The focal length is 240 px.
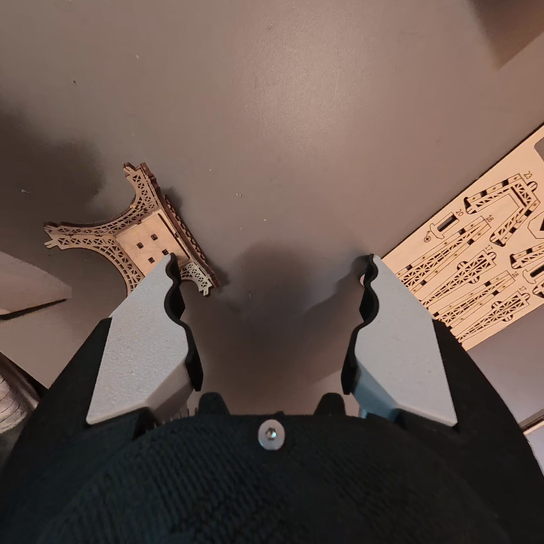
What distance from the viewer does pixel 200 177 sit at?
0.14 meters

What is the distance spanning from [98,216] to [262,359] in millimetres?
149

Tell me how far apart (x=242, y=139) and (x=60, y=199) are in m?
0.12

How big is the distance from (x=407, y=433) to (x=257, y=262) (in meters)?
0.12

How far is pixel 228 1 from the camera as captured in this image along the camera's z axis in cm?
11.2

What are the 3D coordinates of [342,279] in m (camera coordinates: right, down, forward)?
(0.046, 0.005, 0.155)

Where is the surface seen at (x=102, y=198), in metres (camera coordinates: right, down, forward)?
(-0.107, -0.047, 0.148)

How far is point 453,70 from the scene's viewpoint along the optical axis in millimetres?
115

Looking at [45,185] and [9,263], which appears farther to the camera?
[45,185]

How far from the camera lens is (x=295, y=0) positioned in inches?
4.35

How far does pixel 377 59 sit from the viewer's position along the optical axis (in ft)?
0.38

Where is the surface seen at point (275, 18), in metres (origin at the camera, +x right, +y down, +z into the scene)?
(0.002, -0.122, 0.113)

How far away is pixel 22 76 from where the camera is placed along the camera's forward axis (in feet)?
0.42

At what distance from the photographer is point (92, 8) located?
0.12 metres

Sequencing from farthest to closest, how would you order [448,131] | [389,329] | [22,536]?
[448,131], [389,329], [22,536]

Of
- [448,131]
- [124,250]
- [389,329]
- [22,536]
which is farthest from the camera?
[124,250]

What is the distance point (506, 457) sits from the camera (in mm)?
50

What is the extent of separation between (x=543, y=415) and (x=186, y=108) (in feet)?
1.06

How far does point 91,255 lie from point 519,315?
0.938 feet

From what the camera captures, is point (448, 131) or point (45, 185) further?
point (45, 185)

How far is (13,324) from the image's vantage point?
0.605 feet

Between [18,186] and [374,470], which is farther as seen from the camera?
[18,186]

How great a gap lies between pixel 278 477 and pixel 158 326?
5.7 cm
